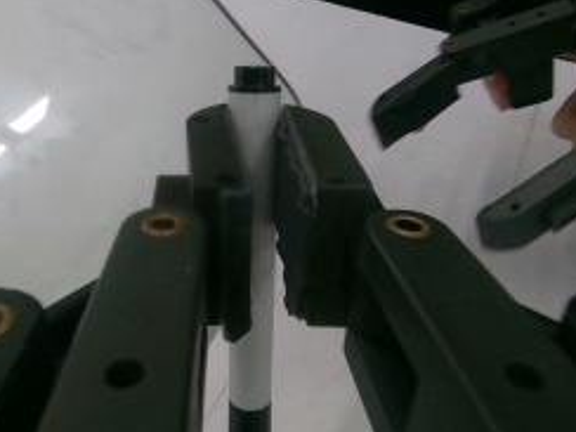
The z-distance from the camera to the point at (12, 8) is eight inches.
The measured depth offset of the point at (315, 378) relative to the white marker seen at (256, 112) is six inches.
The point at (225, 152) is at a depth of four inches.
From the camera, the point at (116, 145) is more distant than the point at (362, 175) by five inches.
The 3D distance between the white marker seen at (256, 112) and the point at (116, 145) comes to five inches.
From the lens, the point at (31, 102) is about eight inches away.
